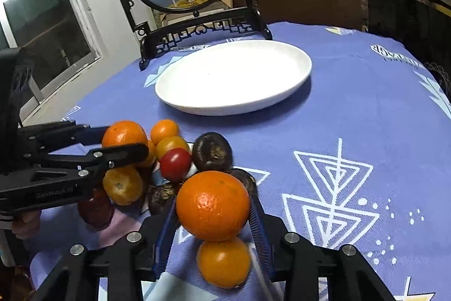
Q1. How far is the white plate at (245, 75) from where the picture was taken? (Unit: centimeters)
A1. The white plate at (245, 75) sits about 31.9 cm away.

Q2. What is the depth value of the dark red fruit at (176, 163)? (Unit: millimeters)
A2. The dark red fruit at (176, 163) sits about 169 mm away.

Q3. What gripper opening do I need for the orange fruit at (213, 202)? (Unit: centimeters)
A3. About 4.1 cm, judging by the image.

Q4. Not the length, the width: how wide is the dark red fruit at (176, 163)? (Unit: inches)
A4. I'd estimate 1.0 in.

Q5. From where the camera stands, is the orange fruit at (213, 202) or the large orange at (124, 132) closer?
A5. The orange fruit, I think.

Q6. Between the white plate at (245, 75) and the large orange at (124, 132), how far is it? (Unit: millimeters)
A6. roughly 232 mm

